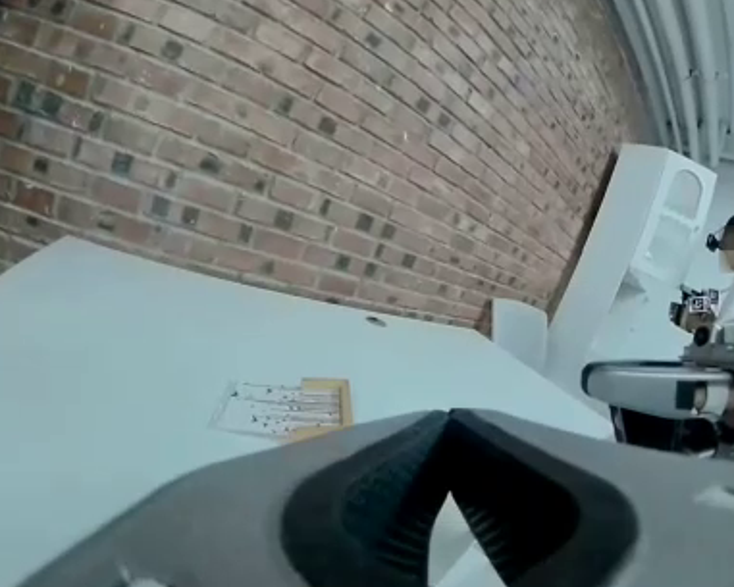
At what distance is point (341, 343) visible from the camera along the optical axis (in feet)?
1.991

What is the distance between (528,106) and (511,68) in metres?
0.156

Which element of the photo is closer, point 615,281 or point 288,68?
point 288,68

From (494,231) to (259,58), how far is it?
34.07 inches

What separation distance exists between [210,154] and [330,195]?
0.913ft

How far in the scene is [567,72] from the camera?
783 millimetres

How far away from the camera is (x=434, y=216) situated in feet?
2.724

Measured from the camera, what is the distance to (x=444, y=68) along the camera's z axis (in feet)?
2.121

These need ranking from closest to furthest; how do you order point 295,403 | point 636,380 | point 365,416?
point 636,380, point 295,403, point 365,416

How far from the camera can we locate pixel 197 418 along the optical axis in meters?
0.301

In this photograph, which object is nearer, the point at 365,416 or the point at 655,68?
the point at 365,416

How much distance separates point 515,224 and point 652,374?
38.99 inches

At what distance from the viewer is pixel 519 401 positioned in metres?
0.595

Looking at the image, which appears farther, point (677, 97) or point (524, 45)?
point (677, 97)

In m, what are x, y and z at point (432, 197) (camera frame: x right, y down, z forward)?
(0.182, -0.282, 0.803)

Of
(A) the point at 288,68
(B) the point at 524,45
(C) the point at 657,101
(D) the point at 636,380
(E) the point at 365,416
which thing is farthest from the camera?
(C) the point at 657,101

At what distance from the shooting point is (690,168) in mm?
758

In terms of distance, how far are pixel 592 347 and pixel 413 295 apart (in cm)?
92.1

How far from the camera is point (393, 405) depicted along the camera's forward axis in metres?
0.456

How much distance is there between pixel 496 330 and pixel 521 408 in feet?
1.606

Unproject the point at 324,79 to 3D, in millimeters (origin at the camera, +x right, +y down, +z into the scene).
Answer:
(-119, -472, 575)

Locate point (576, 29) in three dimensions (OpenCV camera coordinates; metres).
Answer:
(0.784, -1.105, 0.709)

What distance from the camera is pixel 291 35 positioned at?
1.666ft
